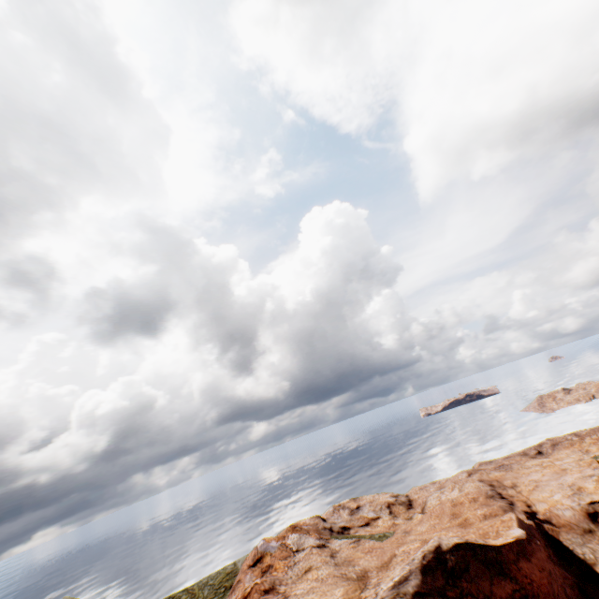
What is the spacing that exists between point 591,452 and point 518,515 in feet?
100

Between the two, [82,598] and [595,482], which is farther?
[82,598]

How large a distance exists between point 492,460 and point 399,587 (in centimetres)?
4441

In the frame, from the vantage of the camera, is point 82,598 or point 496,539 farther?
point 82,598

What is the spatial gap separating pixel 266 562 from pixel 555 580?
1818 centimetres

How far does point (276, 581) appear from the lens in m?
17.9

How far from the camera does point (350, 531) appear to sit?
31281mm

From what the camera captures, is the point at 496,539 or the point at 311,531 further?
the point at 311,531

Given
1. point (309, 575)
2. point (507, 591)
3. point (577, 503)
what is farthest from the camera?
point (577, 503)

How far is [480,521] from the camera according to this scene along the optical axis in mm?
25625

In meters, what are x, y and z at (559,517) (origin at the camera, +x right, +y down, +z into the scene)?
(23.73, 19.88, 27.36)

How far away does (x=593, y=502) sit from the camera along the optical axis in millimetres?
28328

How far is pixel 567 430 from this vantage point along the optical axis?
78250 mm

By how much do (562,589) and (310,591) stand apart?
14.5 metres

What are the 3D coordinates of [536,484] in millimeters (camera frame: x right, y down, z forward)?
(27157, 21158, 34281)

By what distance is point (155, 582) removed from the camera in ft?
239

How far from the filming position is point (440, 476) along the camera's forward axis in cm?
7681

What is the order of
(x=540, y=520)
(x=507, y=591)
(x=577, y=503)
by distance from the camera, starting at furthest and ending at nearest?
(x=577, y=503), (x=540, y=520), (x=507, y=591)

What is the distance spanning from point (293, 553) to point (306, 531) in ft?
24.9

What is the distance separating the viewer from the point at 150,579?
7581 cm

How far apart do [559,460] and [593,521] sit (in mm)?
16097

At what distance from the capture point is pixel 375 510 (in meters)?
37.1

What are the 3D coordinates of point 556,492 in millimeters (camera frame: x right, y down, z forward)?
(26405, 19864, 30781)
